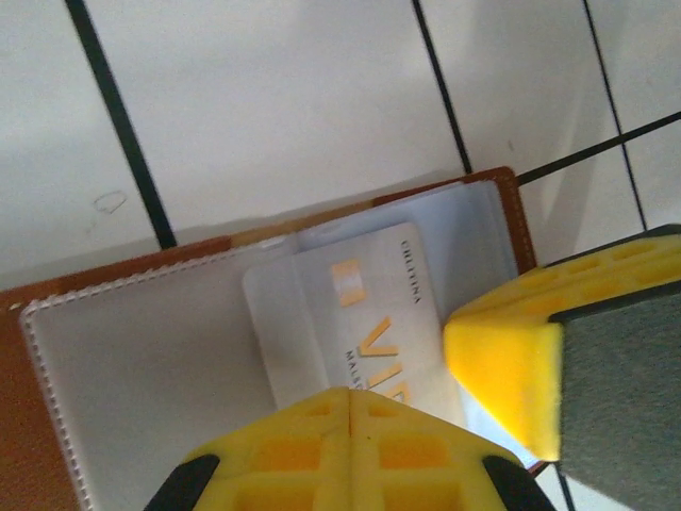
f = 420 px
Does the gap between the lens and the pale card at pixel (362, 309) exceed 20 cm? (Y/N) N
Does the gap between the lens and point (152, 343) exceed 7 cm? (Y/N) Y
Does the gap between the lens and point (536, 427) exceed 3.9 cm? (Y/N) Y
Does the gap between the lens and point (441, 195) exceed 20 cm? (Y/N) N
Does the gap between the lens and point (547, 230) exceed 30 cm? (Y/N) N
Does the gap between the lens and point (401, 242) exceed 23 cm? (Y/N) N
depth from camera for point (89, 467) Looks like 8.2 cm.
